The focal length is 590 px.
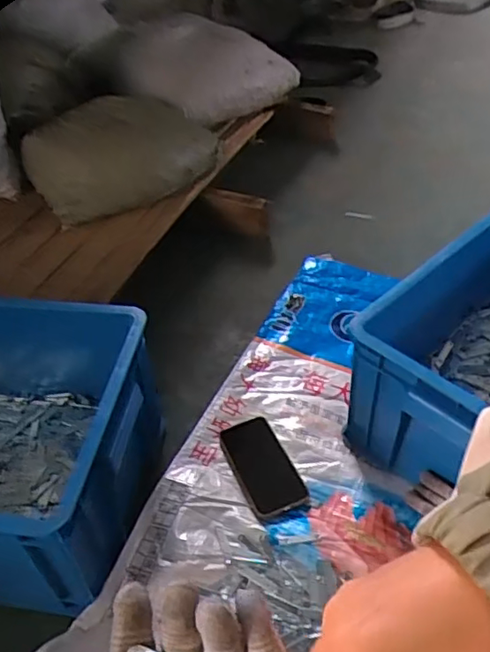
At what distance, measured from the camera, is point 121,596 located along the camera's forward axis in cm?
26.3

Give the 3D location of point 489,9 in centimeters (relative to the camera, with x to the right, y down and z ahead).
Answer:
(96.4, -125.0, 233.0)

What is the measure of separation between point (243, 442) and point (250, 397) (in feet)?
0.289

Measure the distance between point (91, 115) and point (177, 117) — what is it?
176 mm

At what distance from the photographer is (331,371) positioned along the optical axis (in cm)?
90.9

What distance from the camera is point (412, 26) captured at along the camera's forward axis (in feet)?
6.779

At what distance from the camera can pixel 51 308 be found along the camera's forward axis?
74.1cm

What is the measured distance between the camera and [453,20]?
2172mm

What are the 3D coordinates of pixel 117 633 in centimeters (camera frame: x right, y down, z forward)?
(-5.6, 13.6, 25.8)

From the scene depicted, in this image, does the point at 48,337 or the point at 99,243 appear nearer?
the point at 48,337

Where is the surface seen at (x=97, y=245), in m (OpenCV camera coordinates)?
(-0.263, -0.143, 1.039)

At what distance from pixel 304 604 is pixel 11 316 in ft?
1.664

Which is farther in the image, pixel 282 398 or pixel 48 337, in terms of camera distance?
pixel 282 398

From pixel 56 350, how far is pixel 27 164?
532mm

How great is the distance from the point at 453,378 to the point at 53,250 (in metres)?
0.691

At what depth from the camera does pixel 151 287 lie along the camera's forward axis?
102.0 centimetres

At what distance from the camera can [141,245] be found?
1064 millimetres

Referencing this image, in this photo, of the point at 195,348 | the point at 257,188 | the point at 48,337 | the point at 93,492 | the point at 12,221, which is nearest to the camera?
the point at 93,492

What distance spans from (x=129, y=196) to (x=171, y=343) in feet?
0.970

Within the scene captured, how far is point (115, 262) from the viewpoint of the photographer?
1.025 meters

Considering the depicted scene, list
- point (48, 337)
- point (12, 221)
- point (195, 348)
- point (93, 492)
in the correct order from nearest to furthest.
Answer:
point (93, 492) → point (48, 337) → point (195, 348) → point (12, 221)

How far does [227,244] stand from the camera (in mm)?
1126

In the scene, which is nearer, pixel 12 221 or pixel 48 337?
pixel 48 337
